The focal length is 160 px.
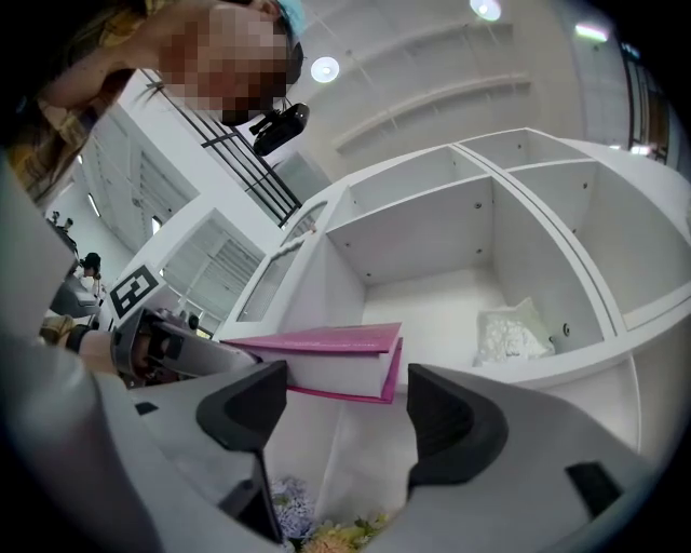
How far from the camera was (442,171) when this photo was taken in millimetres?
445

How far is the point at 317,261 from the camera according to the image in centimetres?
36.3

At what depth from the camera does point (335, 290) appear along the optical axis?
39.8 cm

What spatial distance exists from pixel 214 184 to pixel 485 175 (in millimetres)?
2263

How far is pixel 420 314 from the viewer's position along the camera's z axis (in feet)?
1.257

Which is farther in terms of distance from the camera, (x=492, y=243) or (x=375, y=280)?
(x=375, y=280)

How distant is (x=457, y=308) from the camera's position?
0.337 m

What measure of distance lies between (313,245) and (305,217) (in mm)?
353

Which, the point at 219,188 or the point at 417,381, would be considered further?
the point at 219,188

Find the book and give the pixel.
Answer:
[323,363]

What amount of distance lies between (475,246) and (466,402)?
1.346ft

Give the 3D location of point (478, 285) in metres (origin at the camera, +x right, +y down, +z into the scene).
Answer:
(0.324, 0.020, 0.334)

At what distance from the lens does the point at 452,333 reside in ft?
1.022

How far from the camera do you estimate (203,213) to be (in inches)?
51.76

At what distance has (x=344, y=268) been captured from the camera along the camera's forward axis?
1.480 ft

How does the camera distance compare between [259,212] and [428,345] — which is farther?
[259,212]

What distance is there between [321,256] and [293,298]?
0.130m

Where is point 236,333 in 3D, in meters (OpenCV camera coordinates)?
(-0.249, 0.127, 0.323)
